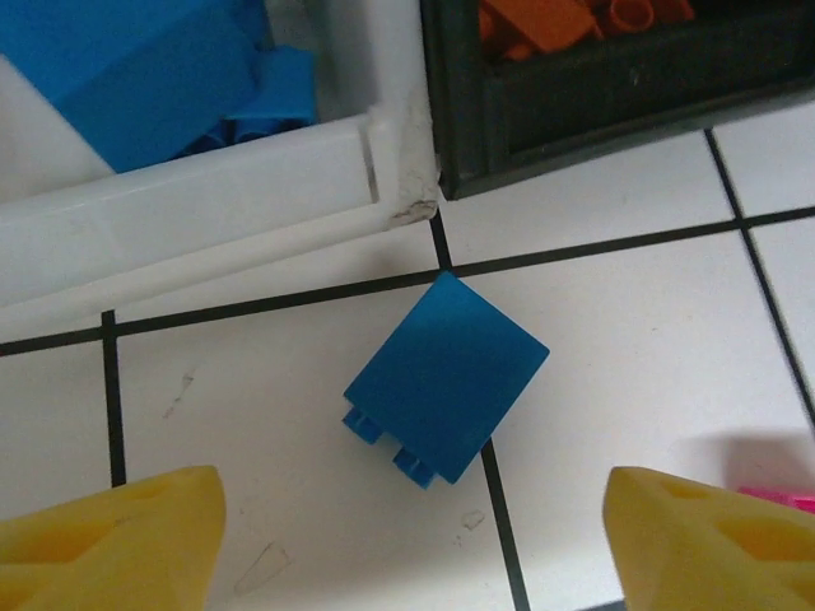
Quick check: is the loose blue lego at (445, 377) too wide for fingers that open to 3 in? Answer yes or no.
no
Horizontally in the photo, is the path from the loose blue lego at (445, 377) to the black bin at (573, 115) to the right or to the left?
right
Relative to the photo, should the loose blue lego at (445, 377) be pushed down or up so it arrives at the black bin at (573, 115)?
up
